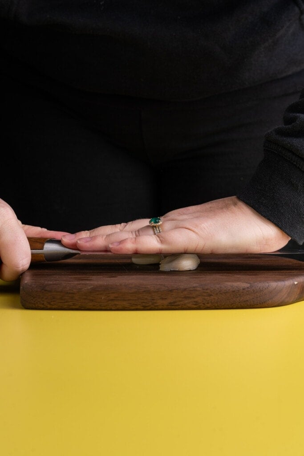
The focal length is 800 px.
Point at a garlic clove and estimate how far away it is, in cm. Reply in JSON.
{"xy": [180, 262], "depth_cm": 61.2}
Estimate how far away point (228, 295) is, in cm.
56.7
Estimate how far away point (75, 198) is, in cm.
83.4
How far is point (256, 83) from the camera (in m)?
0.748
